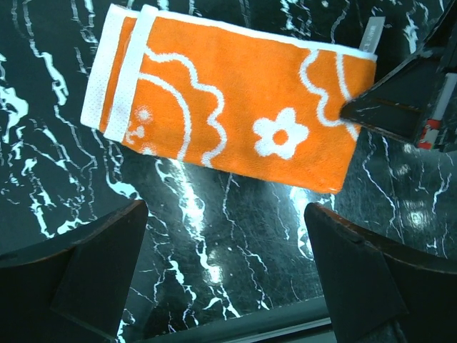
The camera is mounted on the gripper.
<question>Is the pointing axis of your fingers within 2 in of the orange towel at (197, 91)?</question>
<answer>yes</answer>
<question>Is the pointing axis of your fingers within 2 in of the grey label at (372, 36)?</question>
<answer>no</answer>
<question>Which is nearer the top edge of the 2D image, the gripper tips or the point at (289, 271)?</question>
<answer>the gripper tips</answer>
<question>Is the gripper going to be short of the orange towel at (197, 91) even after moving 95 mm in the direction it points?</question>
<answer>yes</answer>
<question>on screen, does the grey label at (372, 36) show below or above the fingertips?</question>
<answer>above</answer>
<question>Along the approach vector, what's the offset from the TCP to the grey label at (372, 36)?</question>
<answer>0.178 m</answer>
